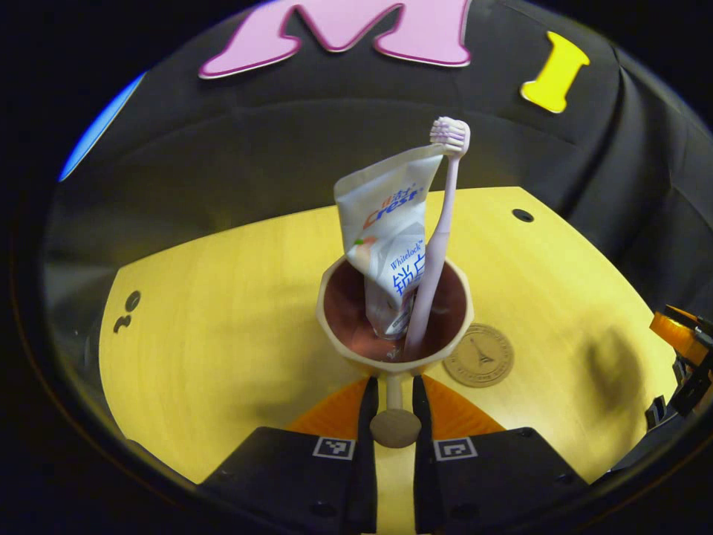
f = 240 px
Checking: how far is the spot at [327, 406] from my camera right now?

10 centimeters.

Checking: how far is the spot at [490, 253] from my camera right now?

34 centimeters.

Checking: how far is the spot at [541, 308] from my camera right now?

26 centimeters.

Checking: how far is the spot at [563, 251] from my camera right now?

34 centimeters.

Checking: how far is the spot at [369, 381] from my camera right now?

13 centimeters.

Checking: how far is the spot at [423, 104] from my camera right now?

27 centimeters.

